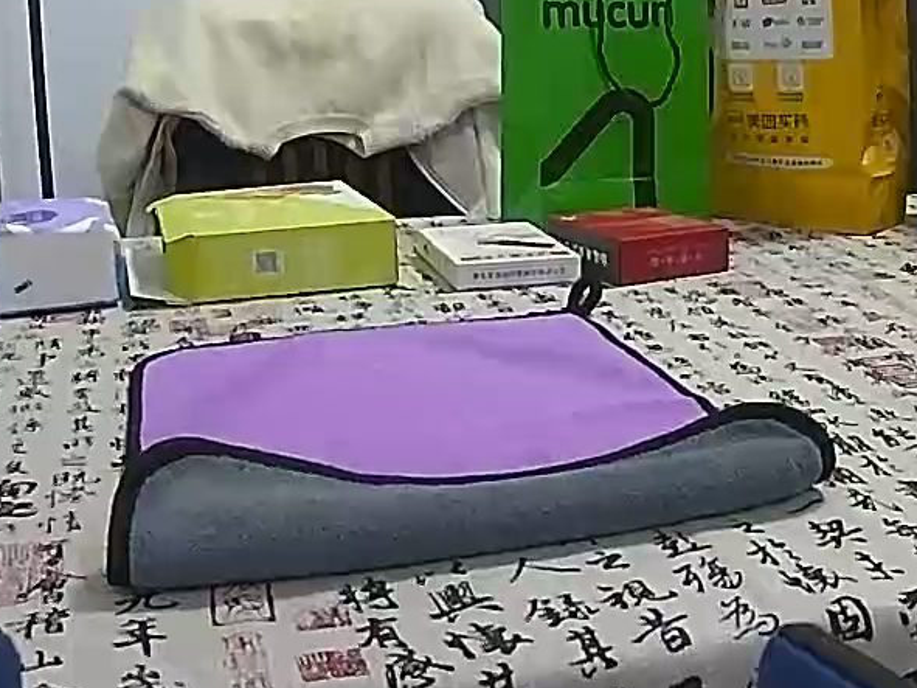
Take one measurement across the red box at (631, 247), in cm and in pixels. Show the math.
Real size ≈ 12.1 cm
Edges: (574, 247), (728, 247)
Size in pixels = 728 - 574 = 154 px
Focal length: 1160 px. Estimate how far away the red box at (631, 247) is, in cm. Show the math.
Distance = focal length * real size / size in pixels = 1160 * 12.1 / 154 = 91.1 cm
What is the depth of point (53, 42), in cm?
215.0
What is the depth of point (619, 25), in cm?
95.4
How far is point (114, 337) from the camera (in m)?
0.745
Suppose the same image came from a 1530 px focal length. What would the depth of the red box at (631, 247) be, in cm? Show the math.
Distance = focal length * real size / size in pixels = 1530 * 12.1 / 154 = 120.2 cm
